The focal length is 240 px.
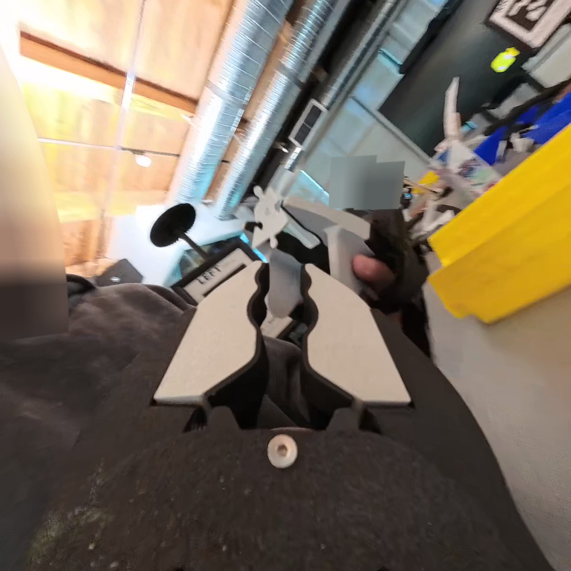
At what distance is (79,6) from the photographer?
1.730m

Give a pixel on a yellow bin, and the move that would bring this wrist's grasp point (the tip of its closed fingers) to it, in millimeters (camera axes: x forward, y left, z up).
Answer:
(509, 235), offset (126, -252, 46)

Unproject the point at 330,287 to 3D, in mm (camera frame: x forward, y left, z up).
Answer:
(105, -20, -1)

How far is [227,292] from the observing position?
10.1cm

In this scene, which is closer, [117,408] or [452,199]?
[117,408]

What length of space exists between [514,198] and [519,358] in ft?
0.988

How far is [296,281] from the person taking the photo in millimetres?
186

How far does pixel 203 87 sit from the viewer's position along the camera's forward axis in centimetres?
292.5

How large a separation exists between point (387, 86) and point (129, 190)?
435.0 centimetres

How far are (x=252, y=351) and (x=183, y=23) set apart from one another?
3.473 m

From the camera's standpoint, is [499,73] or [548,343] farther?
[499,73]

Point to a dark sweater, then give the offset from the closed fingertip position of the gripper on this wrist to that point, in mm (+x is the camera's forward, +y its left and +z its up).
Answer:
(92, 355), offset (117, 208, -86)

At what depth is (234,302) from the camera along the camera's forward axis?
9.5 cm

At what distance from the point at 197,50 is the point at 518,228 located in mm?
3572

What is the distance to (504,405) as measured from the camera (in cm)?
22.7

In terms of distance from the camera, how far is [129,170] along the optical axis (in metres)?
3.011

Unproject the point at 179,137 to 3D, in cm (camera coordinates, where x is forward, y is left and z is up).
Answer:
(320.4, 141.4, 198.2)

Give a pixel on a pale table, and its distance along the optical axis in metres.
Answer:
(494, 386), 0.249 metres

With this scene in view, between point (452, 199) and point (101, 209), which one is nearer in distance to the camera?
point (452, 199)

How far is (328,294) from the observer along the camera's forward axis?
0.101 metres
